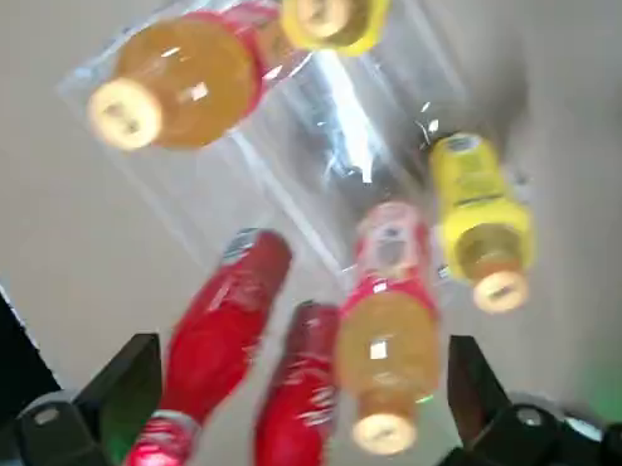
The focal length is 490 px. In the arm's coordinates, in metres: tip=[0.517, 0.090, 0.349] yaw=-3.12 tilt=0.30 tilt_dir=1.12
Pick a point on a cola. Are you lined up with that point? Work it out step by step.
Cola: at (213, 339)
Going straight down, the gripper lands at: (381, 100)
Error right in the image ≈ -0.075 m
Error up in the image ≈ -0.076 m
Image right, in the arm's axes = (cos(yaw), sin(yaw)) = (cos(-3.12), sin(-3.12)) = (-1.000, -0.022)
Image up, in the arm's axes = (-sin(yaw), cos(yaw)) = (0.022, -1.000)
Move = error right × image right + error up × image up = -0.075 × (-1.000, -0.022) + (-0.076) × (0.022, -1.000) = (0.073, 0.078) m
Goal = tip + move = (0.517, 0.090) + (0.073, 0.078) = (0.590, 0.168) m
Distance to move = √(0.073² + 0.078²) = 0.107 m
Lined up (within 0.02 m)? 0.107 ≥ 0.02, so no
